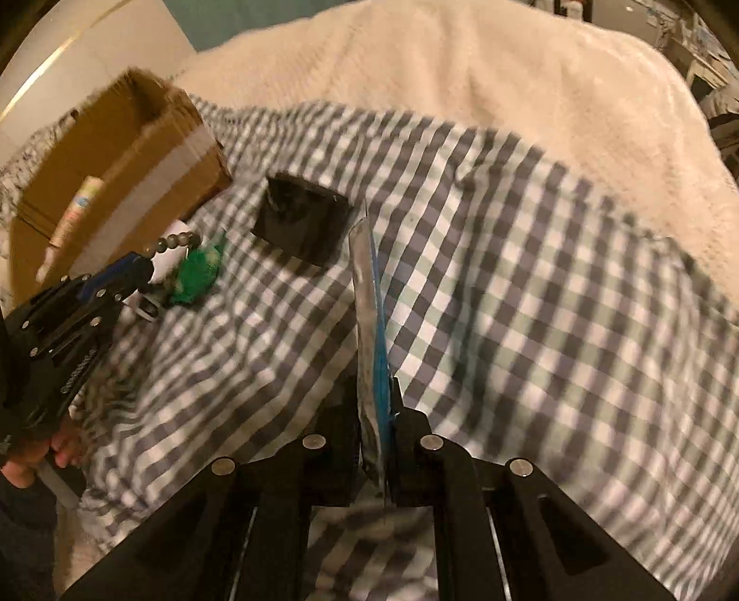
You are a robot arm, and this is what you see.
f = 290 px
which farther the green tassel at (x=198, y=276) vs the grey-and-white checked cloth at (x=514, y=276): The green tassel.
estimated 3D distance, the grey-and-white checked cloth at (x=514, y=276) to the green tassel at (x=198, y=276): 22cm.
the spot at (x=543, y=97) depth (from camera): 18cm.
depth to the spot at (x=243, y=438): 14cm.
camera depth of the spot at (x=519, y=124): 17cm.
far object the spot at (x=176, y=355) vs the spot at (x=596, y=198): The spot at (x=176, y=355).
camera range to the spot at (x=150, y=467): 12cm.
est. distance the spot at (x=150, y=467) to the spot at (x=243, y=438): 7cm.
